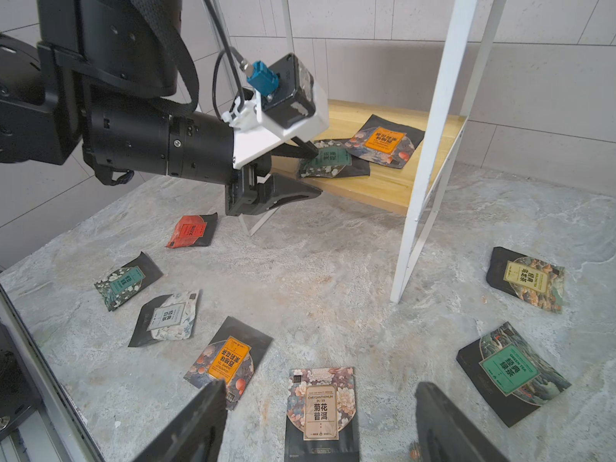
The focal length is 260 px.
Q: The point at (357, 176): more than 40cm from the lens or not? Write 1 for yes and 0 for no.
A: 0
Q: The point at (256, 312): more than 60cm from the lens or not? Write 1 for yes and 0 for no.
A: 0
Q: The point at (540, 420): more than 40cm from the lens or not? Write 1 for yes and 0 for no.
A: 0
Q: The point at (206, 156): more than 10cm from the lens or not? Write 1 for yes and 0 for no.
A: 1
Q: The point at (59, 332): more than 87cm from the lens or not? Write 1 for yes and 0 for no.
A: 0
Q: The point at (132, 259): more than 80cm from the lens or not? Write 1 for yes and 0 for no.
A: 0
